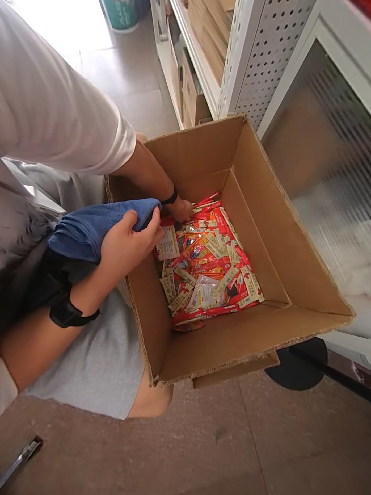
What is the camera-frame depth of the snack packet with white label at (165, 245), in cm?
72.8
